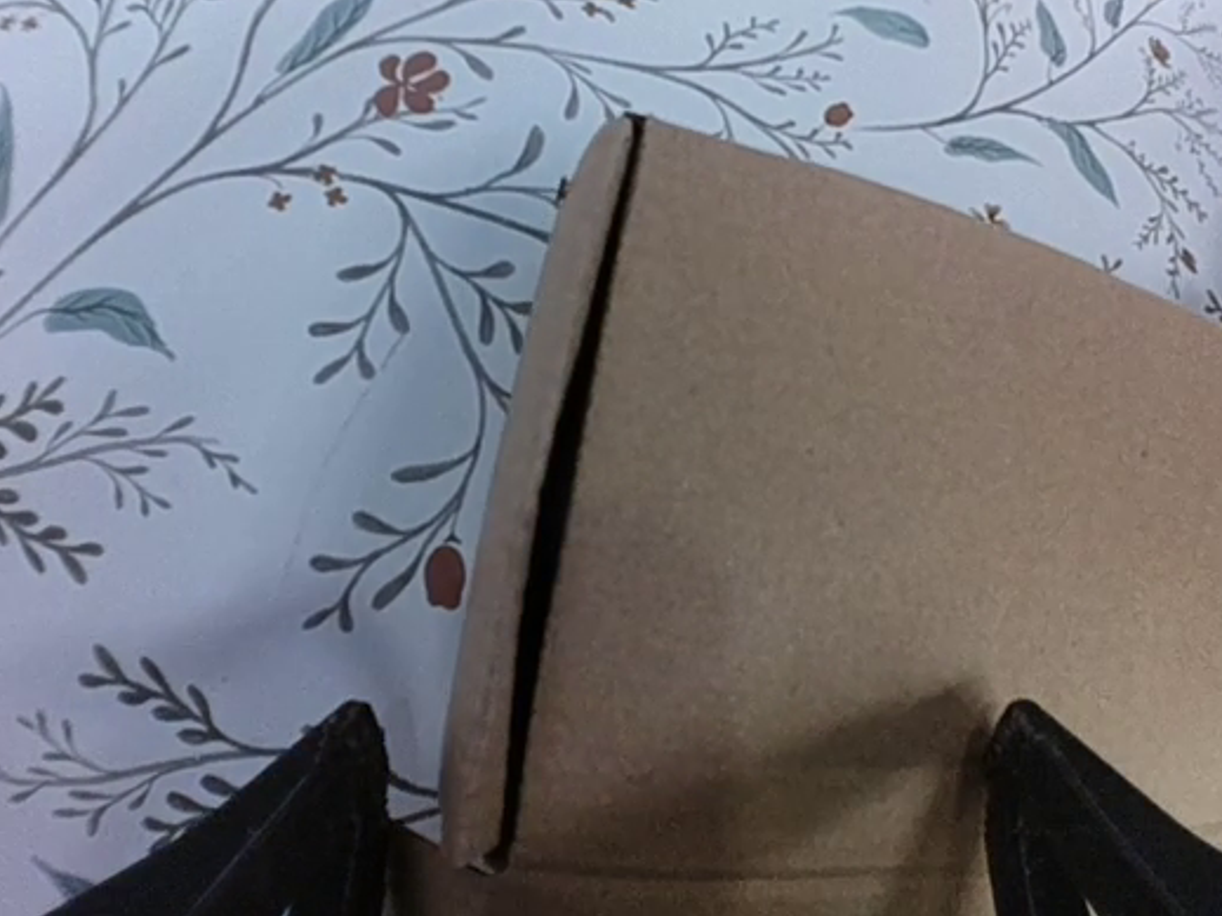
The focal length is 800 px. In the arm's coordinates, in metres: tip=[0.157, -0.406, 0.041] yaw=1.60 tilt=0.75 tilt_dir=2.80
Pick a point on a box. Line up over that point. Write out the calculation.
Box: at (862, 472)
Going straight down, the gripper lands at: (687, 759)
Offset right in the image ≈ 0.018 m
Offset up in the image ≈ 0.036 m
Image right, in the arm's axes = (cos(yaw), sin(yaw)) = (cos(1.60), sin(1.60)) = (-0.029, 1.000)
Image up, in the arm's axes = (-sin(yaw), cos(yaw)) = (-1.000, -0.029)
Move = offset right × image right + offset up × image up = 0.018 × (-0.029, 1.000) + 0.036 × (-1.000, -0.029) = (-0.037, 0.017) m
New position = tip + move = (0.157, -0.406) + (-0.037, 0.017) = (0.120, -0.389) m
Length of the move = √((-0.037)² + 0.017²) = 0.041 m
Lined up before the move (within 0.02 m)? 0.041 ≥ 0.02, so no
